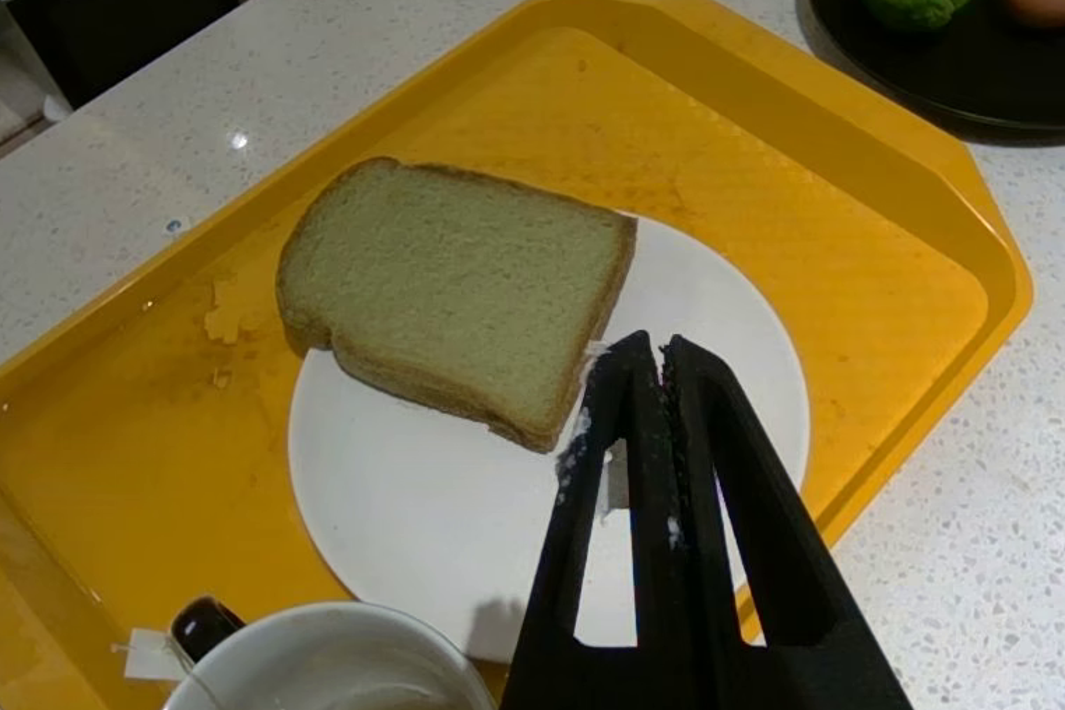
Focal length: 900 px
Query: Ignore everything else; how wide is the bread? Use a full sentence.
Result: For the bread, the width is 13.2 cm.
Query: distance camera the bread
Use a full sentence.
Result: From where the picture was taken, the bread is about 37.6 cm away.
